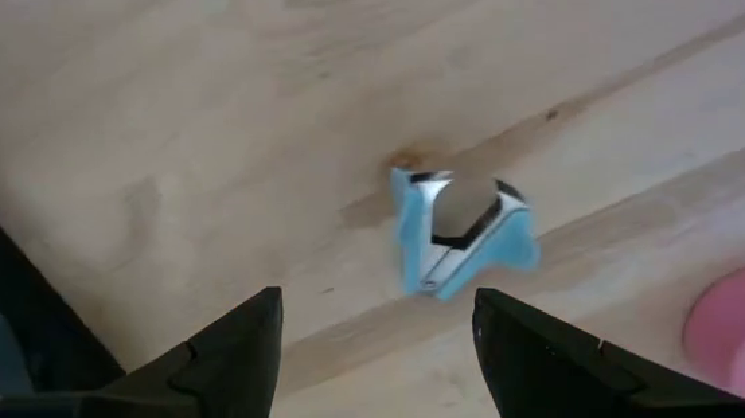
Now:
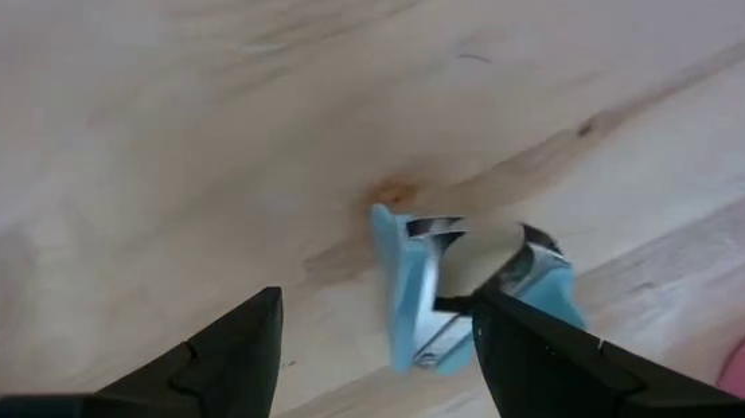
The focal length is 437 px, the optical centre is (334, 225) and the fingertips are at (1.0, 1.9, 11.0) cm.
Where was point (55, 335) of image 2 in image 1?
[169, 258]
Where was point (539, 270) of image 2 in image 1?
[506, 212]
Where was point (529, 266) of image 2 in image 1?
[499, 210]
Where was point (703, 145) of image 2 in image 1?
[651, 128]
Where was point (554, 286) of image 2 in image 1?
[518, 225]
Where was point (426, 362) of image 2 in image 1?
[429, 288]
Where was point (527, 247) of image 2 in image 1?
[498, 196]
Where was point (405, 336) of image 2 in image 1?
[412, 268]
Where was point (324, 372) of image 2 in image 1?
[353, 299]
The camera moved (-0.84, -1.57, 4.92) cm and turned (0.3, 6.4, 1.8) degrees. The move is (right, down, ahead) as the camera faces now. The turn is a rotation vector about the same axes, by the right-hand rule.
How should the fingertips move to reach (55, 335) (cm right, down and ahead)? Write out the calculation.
Match in image 1: (169, 258)
Lens distortion: small
With the camera's turn undone = (169, 258) rotated by (-0.3, -6.4, -1.8) degrees = (112, 268)
Disparity in y = 268 - 335 = -67 px
Pixels from centre = 268 - 225 = 43 px
Depth = (focal length * move down - pixels from centre * move ahead) / disparity = (437 * (-1.57) - 43 * 4.92) / (-67) = (-686.09 - 211.56) / (-67) = -897.65 / (-67) = 13.4 cm
Right of the camera = (x - centre x) * depth / focal length = (55 - 334) * 13.4 / 437 = -8.6 cm
Down from the camera = (y - centre y) * depth / focal length = (335 - 225) * 13.4 / 437 = 3.4 cm
From the fingertips = (right, down, depth) - fingertips = (-8.6, 3.4, 13.4) - (1.0, 1.9, 11.0) = (-9.6, 1.5, 2.4) cm
Would the fingertips close on that exact spot? no
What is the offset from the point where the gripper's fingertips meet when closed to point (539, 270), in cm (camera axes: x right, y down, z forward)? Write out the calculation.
Match in image 1: (506, 212)
Lens distortion: small
With the camera's turn undone = (506, 212) rotated by (-0.3, -6.4, -1.8) degrees = (451, 210)
Disparity in x = 451 - 539 = -88 px
Pixels from centre = 451 - 334 = 117 px
Depth = (focal length * move right - pixels from centre * move ahead) / disparity = (437 * (-0.84) - 117 * 4.92) / (-88) = (-367.08 - 575.64) / (-88) = -942.72 / (-88) = 10.7 cm
Right of the camera = (x - centre x) * depth / focal length = (539 - 334) * 10.7 / 437 = 5.0 cm
Down from the camera = (y - centre y) * depth / focal length = (270 - 225) * 10.7 / 437 = 1.1 cm
From the fingertips = (right, down, depth) - fingertips = (5.0, 1.1, 10.7) - (1.0, 1.9, 11.0) = (4.0, -0.8, -0.3) cm
Would the fingertips close on that exact spot? maybe
